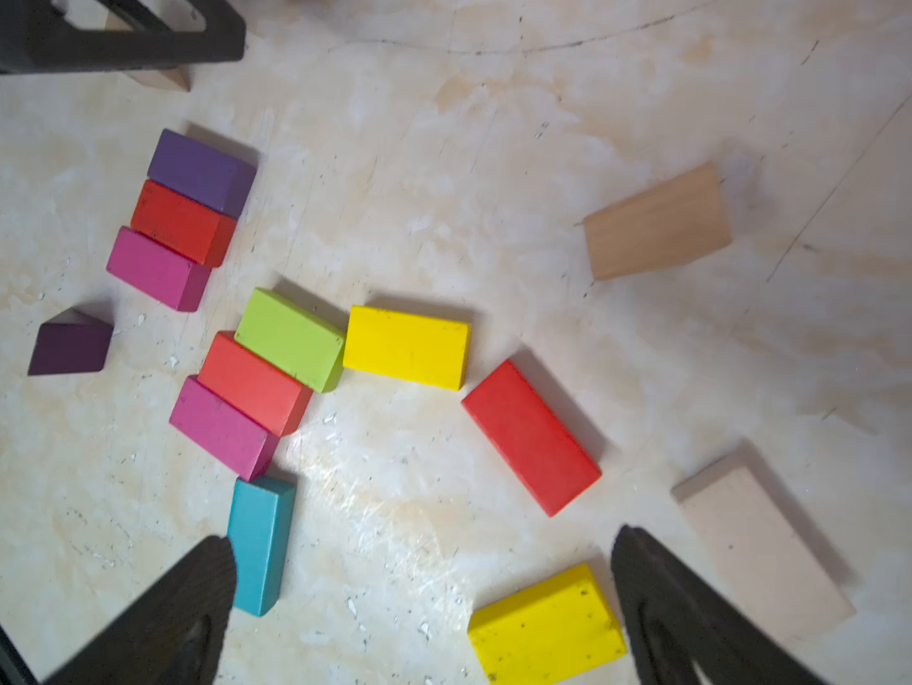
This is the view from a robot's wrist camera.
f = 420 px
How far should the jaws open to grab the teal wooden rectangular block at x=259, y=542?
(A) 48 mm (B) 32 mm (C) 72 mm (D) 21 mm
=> B
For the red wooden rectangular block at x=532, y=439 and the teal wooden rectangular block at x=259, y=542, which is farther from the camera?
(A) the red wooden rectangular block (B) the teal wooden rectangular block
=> B
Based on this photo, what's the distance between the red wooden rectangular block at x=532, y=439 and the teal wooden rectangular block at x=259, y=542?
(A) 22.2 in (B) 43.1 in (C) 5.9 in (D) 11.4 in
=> C
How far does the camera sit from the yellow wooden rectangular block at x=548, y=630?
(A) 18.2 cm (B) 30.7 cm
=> A
